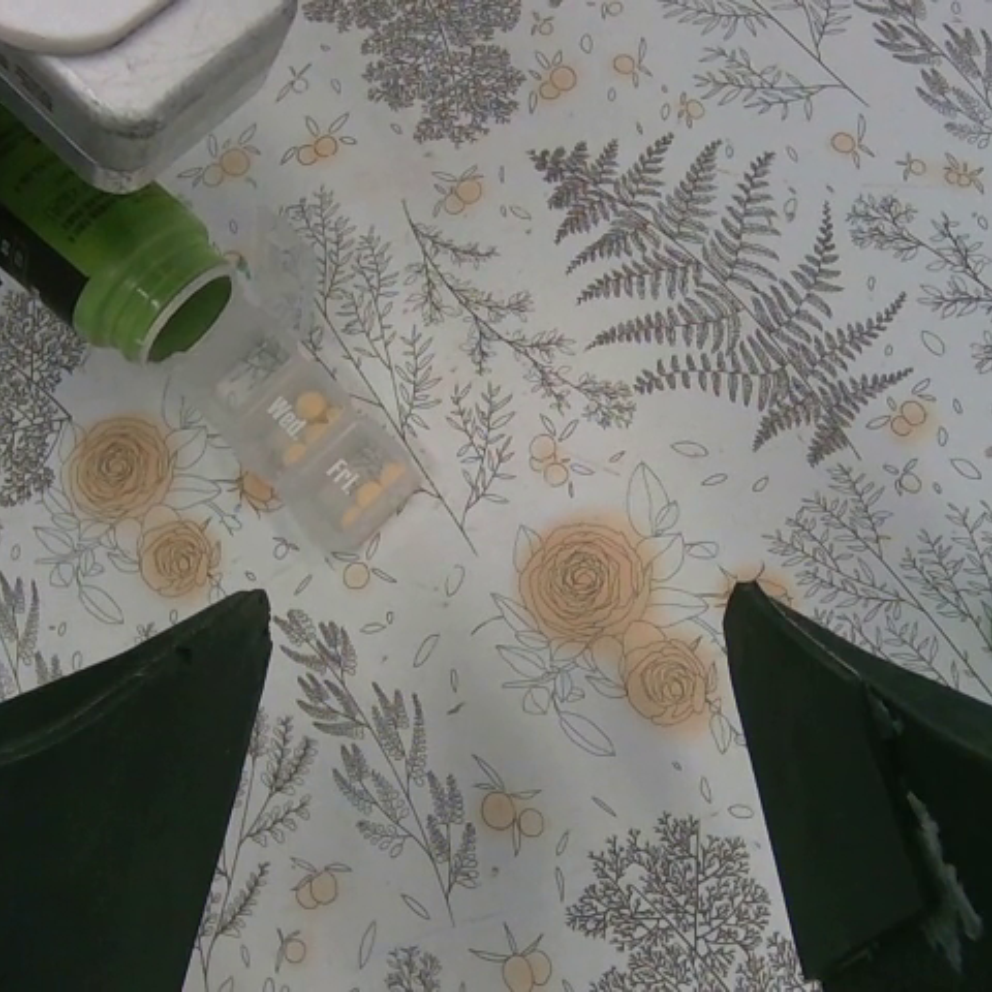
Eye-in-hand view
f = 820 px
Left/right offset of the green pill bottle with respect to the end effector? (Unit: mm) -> left: 102 millimeters
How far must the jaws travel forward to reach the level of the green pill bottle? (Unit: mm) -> 108 millimeters
